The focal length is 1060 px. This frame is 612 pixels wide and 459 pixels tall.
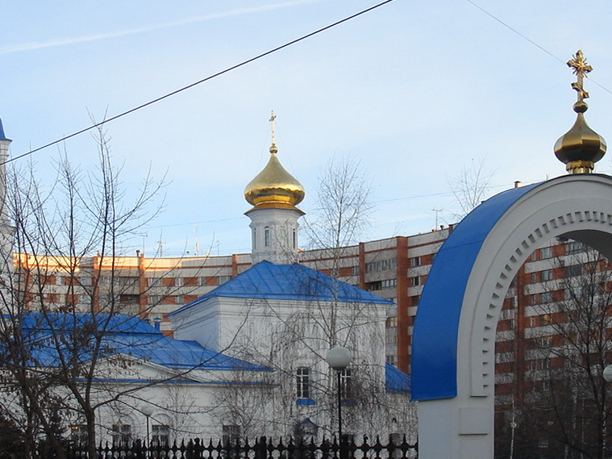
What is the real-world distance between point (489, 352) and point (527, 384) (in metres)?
45.4

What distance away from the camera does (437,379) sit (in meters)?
12.6

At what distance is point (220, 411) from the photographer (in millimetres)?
41151

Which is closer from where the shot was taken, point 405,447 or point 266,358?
point 405,447

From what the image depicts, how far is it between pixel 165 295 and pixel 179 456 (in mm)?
2887

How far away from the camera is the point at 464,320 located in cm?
1249

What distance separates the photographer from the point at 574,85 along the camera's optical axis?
48.0ft

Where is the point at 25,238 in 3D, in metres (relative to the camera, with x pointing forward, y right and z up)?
(18.50, -4.87, -0.16)

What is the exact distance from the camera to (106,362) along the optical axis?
20031 millimetres

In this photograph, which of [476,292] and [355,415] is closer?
[476,292]

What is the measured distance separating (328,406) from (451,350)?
26883 millimetres

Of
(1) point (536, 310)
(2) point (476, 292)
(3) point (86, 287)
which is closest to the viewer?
(2) point (476, 292)

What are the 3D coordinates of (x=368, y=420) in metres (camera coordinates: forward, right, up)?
(38.00, 2.26, -6.87)

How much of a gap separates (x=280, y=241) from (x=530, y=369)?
52.0 feet

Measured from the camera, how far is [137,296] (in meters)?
19.0

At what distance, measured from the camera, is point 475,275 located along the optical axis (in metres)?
12.7

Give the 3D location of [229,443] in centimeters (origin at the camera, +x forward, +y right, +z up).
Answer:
(1600, -115, -323)

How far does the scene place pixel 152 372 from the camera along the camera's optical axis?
40.5 meters

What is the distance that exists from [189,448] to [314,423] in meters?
24.3

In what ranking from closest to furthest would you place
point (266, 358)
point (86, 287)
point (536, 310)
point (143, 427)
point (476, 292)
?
point (476, 292) < point (86, 287) < point (143, 427) < point (266, 358) < point (536, 310)

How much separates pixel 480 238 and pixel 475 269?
0.39m

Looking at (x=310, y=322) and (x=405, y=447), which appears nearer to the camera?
(x=405, y=447)

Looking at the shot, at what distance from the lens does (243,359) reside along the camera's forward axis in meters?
43.6
